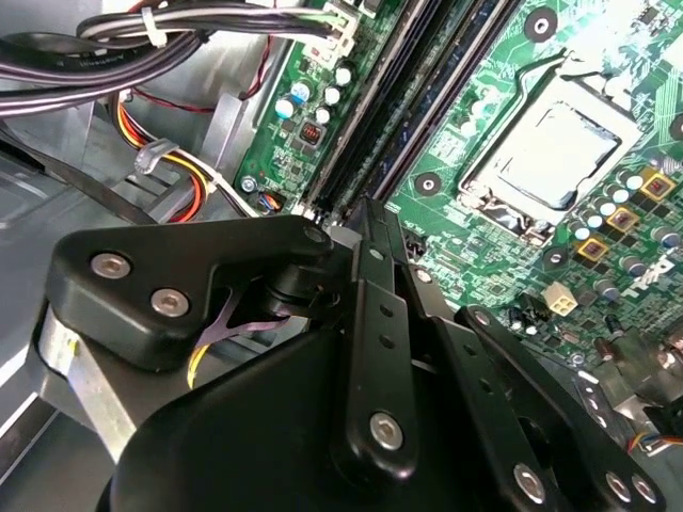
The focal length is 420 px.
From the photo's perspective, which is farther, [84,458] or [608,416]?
[608,416]

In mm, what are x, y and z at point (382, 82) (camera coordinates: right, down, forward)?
(17, -67, 165)

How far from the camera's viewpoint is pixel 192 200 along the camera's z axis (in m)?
0.185

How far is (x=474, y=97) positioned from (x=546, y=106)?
2.9 cm

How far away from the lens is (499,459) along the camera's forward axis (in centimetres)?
6.8

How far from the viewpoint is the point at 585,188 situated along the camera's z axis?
18.2cm

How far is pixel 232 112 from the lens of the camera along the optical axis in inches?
7.57

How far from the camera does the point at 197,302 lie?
0.077 m

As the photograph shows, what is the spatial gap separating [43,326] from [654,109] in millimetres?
215

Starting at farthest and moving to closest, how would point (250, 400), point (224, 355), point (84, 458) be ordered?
point (224, 355) > point (84, 458) > point (250, 400)

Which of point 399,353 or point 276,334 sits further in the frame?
point 276,334

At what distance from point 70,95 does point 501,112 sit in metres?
0.157

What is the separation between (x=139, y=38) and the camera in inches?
4.95

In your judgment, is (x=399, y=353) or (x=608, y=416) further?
(x=608, y=416)

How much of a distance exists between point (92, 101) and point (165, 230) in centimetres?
7.6

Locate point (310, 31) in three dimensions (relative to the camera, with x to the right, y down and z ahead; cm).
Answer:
(-1.0, -7.2, 13.6)

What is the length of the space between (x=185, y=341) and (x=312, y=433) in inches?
1.04

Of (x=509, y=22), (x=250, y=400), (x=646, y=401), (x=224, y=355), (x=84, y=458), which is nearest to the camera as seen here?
(x=250, y=400)

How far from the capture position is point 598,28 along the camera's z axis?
0.156 meters

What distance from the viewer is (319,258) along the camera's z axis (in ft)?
0.375

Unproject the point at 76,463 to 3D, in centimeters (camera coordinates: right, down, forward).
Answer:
(-11.0, 8.8, 17.5)

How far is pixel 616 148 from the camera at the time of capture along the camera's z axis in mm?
172

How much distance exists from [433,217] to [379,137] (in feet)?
0.162
